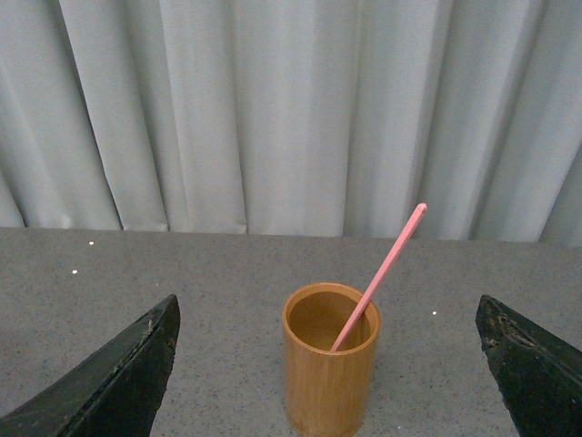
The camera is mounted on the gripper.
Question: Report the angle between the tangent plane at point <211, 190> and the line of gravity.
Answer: 5 degrees

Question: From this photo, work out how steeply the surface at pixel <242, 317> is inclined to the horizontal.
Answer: 0 degrees

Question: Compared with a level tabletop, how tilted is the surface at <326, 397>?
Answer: 88 degrees

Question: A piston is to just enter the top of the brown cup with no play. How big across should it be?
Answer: 0.072 m

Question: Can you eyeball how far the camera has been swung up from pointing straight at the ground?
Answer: 59 degrees

